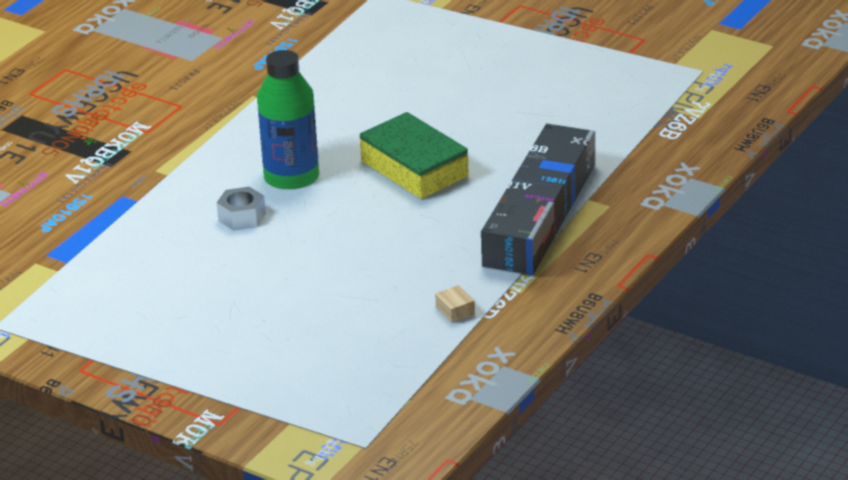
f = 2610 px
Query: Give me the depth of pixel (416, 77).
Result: about 260 cm
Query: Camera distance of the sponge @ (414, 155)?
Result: about 242 cm
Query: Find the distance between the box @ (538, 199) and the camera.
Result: about 234 cm
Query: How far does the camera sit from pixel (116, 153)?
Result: about 250 cm
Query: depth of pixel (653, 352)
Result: about 335 cm
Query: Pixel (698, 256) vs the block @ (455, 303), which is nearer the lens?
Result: the block @ (455, 303)
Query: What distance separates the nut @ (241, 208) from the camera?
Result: about 238 cm
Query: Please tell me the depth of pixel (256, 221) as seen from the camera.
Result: about 238 cm
